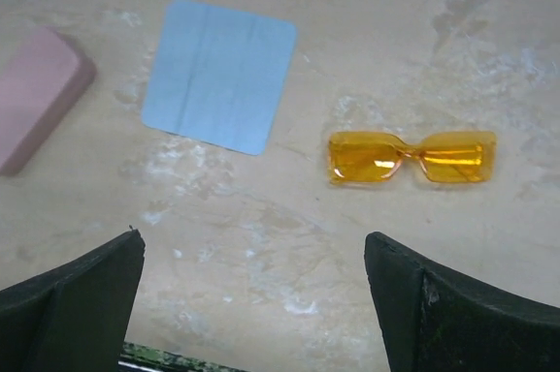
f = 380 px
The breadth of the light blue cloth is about 13.9 centimeters.
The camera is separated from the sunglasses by 34.7 centimeters.
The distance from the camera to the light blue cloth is 38.8 centimeters.
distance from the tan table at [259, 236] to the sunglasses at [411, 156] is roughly 16.4 centimeters
